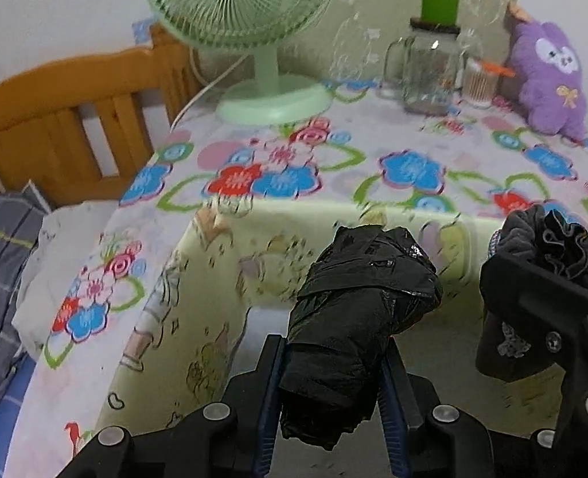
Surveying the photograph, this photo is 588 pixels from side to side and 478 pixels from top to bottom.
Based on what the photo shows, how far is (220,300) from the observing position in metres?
0.190

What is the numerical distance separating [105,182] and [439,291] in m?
0.809

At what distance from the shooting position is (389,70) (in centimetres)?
55.0

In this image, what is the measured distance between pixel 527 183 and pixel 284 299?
320 millimetres

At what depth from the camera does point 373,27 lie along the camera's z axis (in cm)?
50.6

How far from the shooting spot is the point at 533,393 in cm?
15.2

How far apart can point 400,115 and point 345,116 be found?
0.081 meters

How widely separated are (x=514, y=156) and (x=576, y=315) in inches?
16.22

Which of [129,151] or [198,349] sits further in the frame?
[129,151]

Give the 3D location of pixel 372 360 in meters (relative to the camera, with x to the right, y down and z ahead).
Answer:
(0.023, 0.036, 0.098)

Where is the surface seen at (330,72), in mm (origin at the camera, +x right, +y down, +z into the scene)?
(59, -294, 572)

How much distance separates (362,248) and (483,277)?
0.050m

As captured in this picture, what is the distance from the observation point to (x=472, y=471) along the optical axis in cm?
5.1

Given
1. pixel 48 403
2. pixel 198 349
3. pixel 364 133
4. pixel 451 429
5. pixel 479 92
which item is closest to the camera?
pixel 451 429

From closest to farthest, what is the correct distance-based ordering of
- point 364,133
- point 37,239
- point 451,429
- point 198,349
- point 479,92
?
1. point 451,429
2. point 198,349
3. point 364,133
4. point 479,92
5. point 37,239

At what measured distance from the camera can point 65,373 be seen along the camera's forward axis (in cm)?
21.3

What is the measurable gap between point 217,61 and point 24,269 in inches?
21.57

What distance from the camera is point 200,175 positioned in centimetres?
38.1

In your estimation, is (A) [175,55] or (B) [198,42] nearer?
(B) [198,42]

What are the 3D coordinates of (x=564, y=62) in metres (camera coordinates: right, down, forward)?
(0.425, -0.295, 0.390)

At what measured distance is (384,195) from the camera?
1.094ft

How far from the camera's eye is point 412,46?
1.345 ft

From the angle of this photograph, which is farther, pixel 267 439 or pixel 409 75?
pixel 409 75
